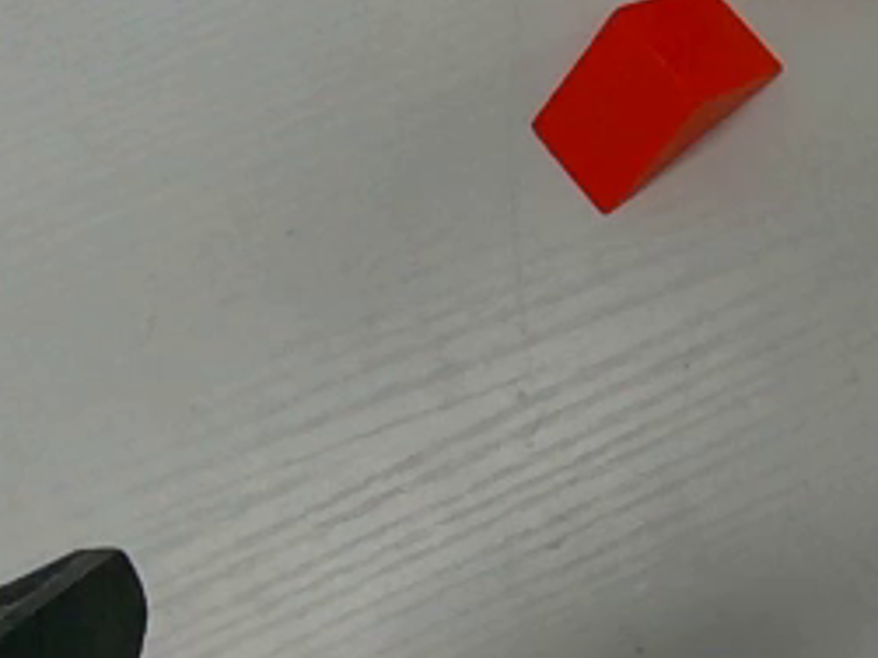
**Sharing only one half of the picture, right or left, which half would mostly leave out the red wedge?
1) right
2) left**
2)

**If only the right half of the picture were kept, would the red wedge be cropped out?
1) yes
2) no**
2)

